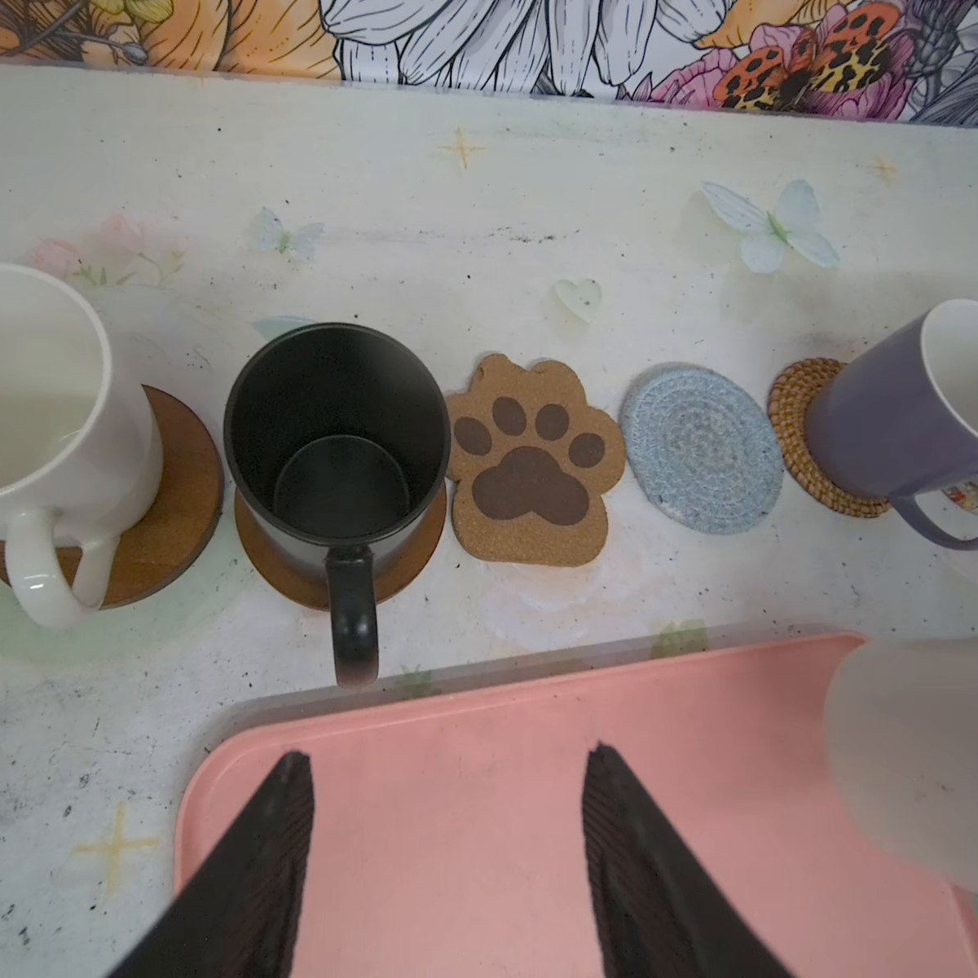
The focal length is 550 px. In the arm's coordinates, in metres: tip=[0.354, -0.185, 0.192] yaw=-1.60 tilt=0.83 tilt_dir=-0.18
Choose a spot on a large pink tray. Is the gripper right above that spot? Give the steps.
Large pink tray: at (451, 889)
Where the gripper would land: (392, 721)
Error right in the image ≈ 0.029 m
Error up in the image ≈ -0.066 m
Image right, in the arm's axes = (cos(yaw), sin(yaw)) = (cos(-1.60), sin(-1.60)) = (-0.029, -1.000)
Image up, in the arm's axes = (-sin(yaw), cos(yaw)) = (1.000, -0.029)
Move = error right * image right + error up * image up = 0.029 * (-0.029, -1.000) + (-0.066) * (1.000, -0.029) = (-0.067, -0.027) m
New position = tip + move = (0.354, -0.185) + (-0.067, -0.027) = (0.287, -0.212) m
Length of the move = sqrt((-0.067)^2 + (-0.027)^2) = 0.072 m
Lined up (within 0.02 m)? 0.072 >= 0.02, so no
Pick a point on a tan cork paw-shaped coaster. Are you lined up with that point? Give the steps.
Tan cork paw-shaped coaster: at (530, 471)
Where the gripper would land: (392, 721)
Error right in the image ≈ 0.075 m
Error up in the image ≈ 0.123 m
Image right, in the arm's axes = (cos(yaw), sin(yaw)) = (cos(-1.60), sin(-1.60)) = (-0.029, -1.000)
Image up, in the arm's axes = (-sin(yaw), cos(yaw)) = (1.000, -0.029)
Move = error right * image right + error up * image up = 0.075 * (-0.029, -1.000) + 0.123 * (1.000, -0.029) = (0.121, -0.079) m
New position = tip + move = (0.354, -0.185) + (0.121, -0.079) = (0.475, -0.264) m
Length of the move = sqrt(0.121^2 + (-0.079)^2) = 0.145 m
Lined up (within 0.02 m)? 0.145 >= 0.02, so no
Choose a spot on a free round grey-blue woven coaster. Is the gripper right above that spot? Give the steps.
Free round grey-blue woven coaster: at (699, 449)
Where the gripper would land: (392, 721)
Error right in the image ≈ 0.186 m
Error up in the image ≈ 0.143 m
Image right, in the arm's axes = (cos(yaw), sin(yaw)) = (cos(-1.60), sin(-1.60)) = (-0.029, -1.000)
Image up, in the arm's axes = (-sin(yaw), cos(yaw)) = (1.000, -0.029)
Move = error right * image right + error up * image up = 0.186 * (-0.029, -1.000) + 0.143 * (1.000, -0.029) = (0.138, -0.190) m
New position = tip + move = (0.354, -0.185) + (0.138, -0.190) = (0.492, -0.375) m
Length of the move = sqrt(0.138^2 + (-0.190)^2) = 0.235 m
Lined up (within 0.02 m)? 0.235 >= 0.02, so no
